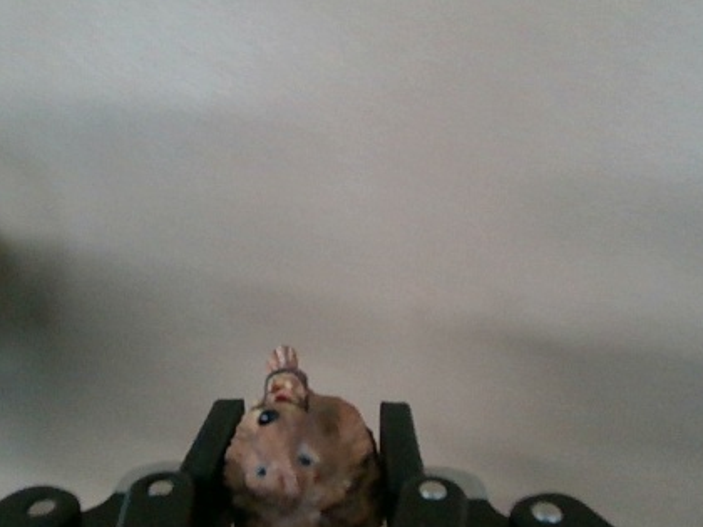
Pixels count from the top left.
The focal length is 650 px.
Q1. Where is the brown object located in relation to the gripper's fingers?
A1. Between the two fingers.

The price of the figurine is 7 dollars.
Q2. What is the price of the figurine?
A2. 7 dollars.

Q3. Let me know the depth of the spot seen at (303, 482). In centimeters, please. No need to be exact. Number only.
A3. 12

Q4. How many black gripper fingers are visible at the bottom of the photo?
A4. There are two black gripper fingers visible.

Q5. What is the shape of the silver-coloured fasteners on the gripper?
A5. The fasteners are round.

